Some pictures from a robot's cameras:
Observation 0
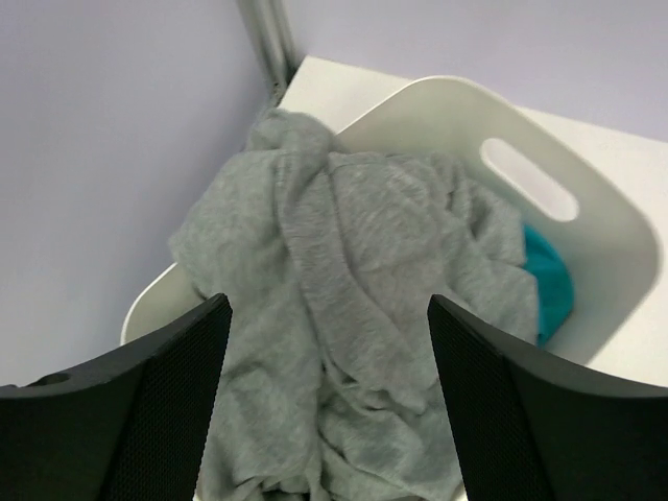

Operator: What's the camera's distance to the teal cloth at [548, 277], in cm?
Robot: about 30.9 cm
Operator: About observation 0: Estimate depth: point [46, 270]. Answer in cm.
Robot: about 28.0 cm
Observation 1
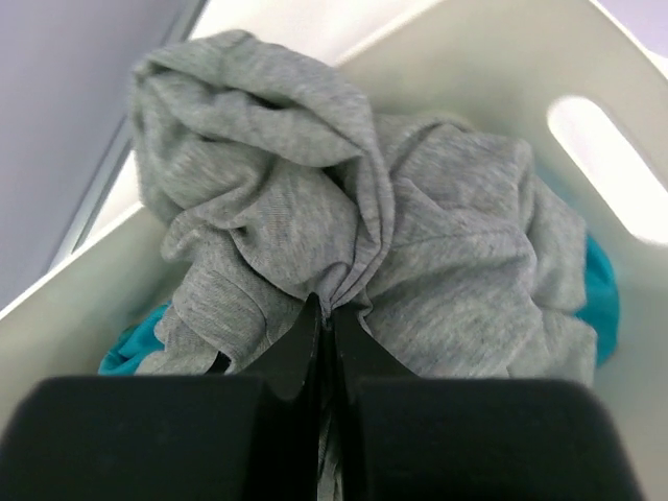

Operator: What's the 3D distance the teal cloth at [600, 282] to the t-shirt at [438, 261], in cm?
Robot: about 14.5 cm
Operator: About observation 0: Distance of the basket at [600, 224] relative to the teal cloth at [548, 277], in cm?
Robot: about 5.9 cm
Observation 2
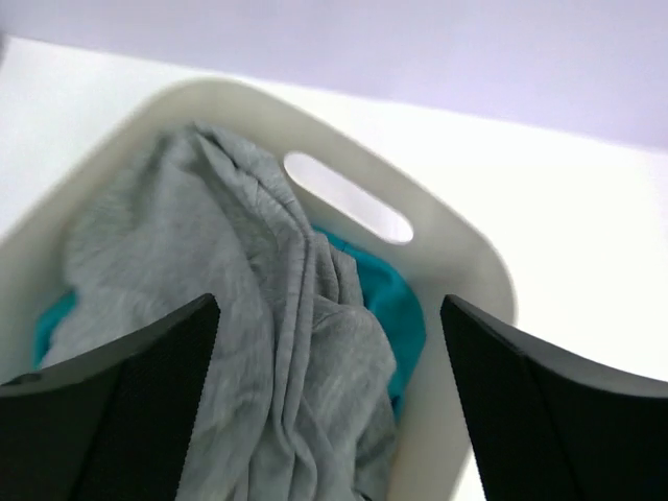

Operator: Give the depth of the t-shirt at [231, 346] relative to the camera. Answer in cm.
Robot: about 16.0 cm
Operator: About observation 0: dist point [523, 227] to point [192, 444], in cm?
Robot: about 26.5 cm
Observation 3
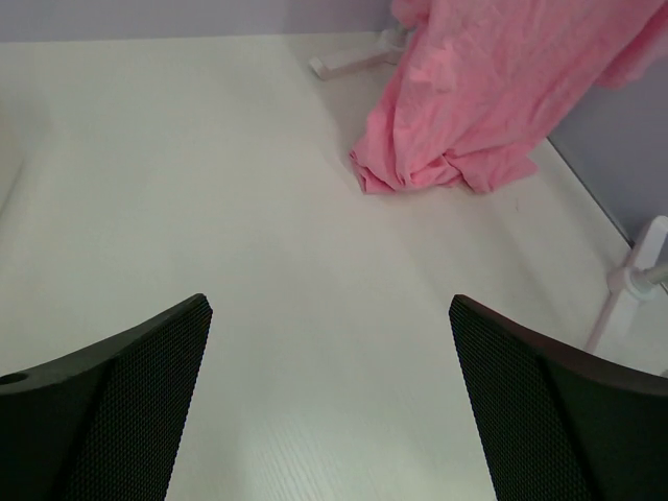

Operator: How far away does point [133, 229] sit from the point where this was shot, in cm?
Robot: about 43.1 cm
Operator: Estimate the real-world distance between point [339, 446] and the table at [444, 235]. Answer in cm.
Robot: about 30.4 cm
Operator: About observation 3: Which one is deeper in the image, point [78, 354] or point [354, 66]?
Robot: point [354, 66]
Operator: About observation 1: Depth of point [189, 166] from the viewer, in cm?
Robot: about 12.6 cm
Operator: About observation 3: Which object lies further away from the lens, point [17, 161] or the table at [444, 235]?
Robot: the table at [444, 235]
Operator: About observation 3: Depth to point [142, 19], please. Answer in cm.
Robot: about 54.2 cm
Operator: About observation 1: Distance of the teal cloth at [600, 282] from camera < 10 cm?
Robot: no
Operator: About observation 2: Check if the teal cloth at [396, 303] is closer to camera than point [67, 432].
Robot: no
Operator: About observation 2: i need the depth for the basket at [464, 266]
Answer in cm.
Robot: about 21.4 cm
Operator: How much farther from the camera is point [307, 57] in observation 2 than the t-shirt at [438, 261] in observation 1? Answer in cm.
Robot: 17.1 cm
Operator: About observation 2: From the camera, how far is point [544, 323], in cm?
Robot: about 31.8 cm
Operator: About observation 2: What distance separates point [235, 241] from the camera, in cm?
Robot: about 18.7 cm
